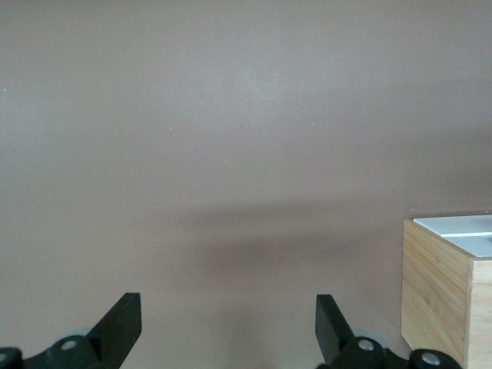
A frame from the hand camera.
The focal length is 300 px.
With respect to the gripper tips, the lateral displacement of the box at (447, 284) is 32.0 centimeters to the right.
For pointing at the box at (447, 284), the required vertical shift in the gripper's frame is down.
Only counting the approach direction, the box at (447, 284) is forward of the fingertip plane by 28.8 centimeters.
